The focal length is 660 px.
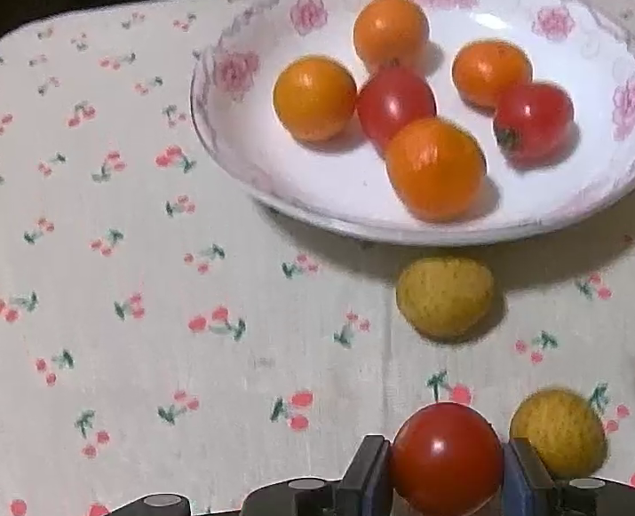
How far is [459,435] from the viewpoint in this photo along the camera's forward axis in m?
0.139

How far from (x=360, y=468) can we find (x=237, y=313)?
10.2cm

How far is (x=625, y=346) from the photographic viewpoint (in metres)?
0.197

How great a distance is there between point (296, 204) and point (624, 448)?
0.406 feet

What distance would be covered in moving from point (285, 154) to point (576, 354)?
0.426 ft

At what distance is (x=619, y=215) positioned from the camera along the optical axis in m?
0.232

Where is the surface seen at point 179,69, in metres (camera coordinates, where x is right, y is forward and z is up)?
(-0.070, 0.316, 0.092)

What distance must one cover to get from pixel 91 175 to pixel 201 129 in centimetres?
7.1

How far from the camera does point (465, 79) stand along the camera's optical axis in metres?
0.256

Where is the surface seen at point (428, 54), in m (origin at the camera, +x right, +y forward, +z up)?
(0.048, 0.294, 0.094)

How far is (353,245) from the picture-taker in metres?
0.234

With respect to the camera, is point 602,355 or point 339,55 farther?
point 339,55

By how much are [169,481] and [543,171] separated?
17.2 cm

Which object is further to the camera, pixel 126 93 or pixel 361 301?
pixel 126 93

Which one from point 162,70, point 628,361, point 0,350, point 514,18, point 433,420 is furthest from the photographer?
point 162,70

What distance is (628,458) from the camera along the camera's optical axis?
17.3cm

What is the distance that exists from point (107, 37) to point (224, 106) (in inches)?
5.46

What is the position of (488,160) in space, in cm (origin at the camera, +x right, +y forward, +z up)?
(6.5, 24.8, 3.8)

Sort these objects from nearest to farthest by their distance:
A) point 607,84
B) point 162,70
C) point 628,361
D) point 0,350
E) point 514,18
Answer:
1. point 628,361
2. point 0,350
3. point 607,84
4. point 514,18
5. point 162,70

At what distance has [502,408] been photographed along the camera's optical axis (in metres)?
0.189

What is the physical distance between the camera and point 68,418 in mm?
200

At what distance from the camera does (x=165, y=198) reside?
0.848 ft

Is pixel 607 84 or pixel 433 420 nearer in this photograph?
pixel 433 420
